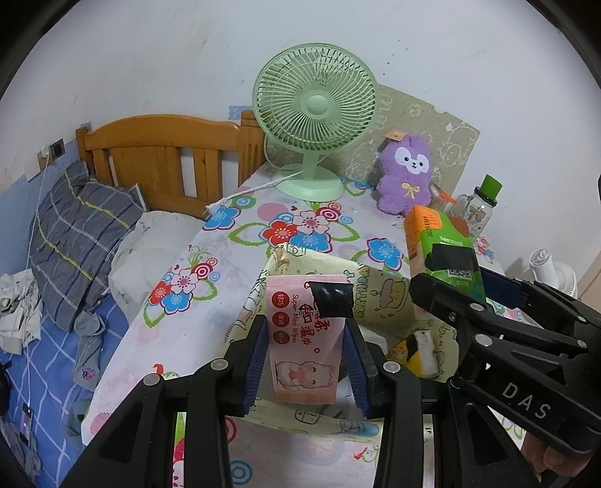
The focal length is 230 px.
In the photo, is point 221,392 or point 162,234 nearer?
point 221,392

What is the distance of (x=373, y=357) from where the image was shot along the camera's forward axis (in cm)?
8.2

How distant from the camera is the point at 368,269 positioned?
0.736 feet

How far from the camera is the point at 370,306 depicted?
24.8 cm

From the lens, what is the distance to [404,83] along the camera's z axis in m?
0.402

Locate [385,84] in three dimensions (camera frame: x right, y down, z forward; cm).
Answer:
(20.4, -43.9, 41.7)

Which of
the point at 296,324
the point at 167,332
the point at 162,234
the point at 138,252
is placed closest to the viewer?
the point at 296,324

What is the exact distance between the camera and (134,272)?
1.226ft

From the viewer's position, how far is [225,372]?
0.236 feet

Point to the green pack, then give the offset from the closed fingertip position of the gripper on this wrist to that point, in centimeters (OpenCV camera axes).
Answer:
(442,255), offset (8.5, -3.9, -0.8)

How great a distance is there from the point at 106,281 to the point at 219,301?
22.42 inches

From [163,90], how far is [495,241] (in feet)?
4.079

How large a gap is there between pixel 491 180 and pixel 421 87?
28.8 centimetres

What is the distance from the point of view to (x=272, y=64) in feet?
0.878

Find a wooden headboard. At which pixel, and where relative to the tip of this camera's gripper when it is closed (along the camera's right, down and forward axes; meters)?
(161, 161), offset (-0.488, -0.384, 0.503)

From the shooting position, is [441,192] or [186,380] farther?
[441,192]

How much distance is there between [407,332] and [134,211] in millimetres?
865

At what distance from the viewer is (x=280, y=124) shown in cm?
34.4

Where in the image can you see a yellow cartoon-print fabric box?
(379, 304)

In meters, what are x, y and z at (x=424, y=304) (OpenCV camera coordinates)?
(0.067, 0.023, 0.113)
